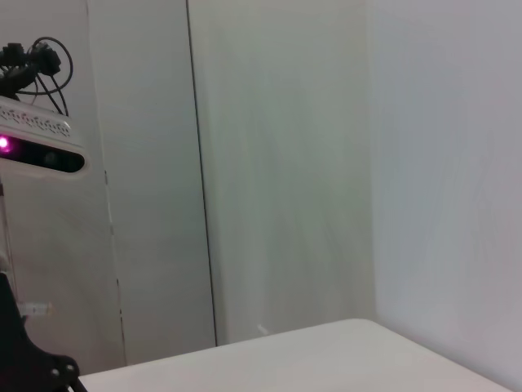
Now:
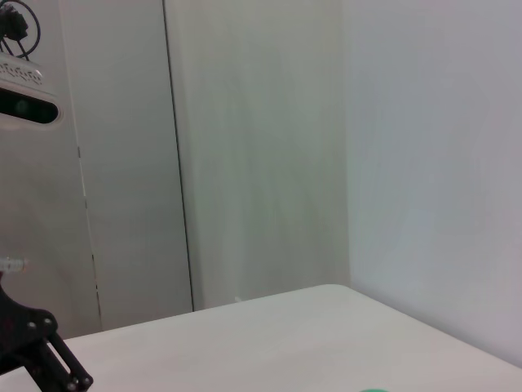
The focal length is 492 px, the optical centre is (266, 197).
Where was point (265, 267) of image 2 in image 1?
[288, 295]
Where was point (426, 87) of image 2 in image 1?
[449, 121]
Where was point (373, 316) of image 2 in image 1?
[399, 352]
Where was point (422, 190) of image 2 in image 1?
[447, 224]
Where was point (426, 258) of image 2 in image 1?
[453, 293]
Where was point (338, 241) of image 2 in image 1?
[361, 271]
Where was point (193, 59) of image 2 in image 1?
[217, 88]
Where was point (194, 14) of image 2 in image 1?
[218, 45]
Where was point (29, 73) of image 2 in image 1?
[58, 125]
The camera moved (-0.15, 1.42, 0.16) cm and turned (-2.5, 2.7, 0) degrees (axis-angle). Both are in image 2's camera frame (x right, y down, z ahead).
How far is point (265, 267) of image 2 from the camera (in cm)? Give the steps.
In image 1: (288, 295)
Lens distortion: small
Corrected for the turn = (288, 295) rotated by (2.5, -2.7, 0) degrees = (265, 273)
Shift in y = 273 - 267 = 6 px, too small to triangulate
Depth ≈ 119.3 cm
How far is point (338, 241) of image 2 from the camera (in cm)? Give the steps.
In image 1: (361, 271)
Lens distortion: small
Corrected for the turn = (361, 271) rotated by (2.5, -2.7, 0) degrees = (337, 249)
Shift in y = 249 - 241 = 8 px, too small to triangulate
Depth ≈ 93.1 cm
